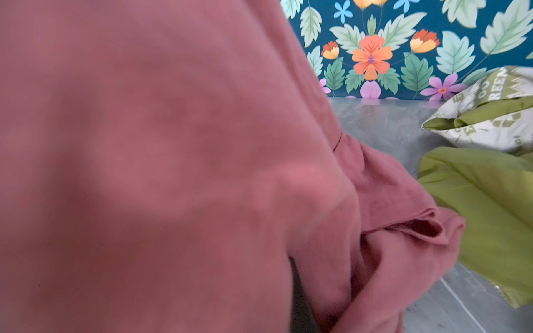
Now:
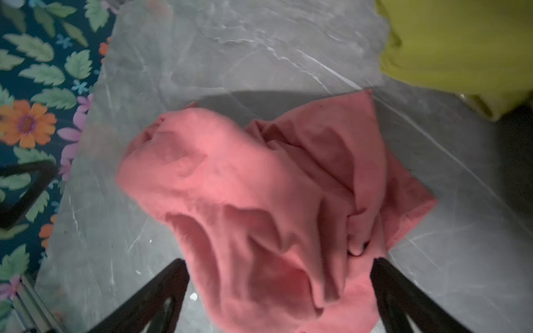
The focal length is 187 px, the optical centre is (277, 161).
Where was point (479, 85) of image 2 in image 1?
[497, 277]
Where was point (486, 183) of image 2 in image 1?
out of view
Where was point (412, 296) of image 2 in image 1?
on the gripper
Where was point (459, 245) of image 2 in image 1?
out of view
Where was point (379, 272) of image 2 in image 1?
on the gripper
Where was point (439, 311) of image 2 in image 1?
on the gripper
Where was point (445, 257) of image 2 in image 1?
out of view
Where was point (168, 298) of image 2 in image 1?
on the gripper
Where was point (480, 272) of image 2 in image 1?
out of view
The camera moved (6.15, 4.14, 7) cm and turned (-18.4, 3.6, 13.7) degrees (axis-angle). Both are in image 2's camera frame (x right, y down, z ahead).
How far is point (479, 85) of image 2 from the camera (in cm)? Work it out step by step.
In image 1: (497, 277)
Lens distortion: small, but non-square pixels can throw off triangulation
Depth by eye ≈ 13.1 cm
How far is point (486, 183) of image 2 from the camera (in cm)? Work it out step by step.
In image 1: out of view, so can't triangulate
Depth by eye ≈ 15.6 cm
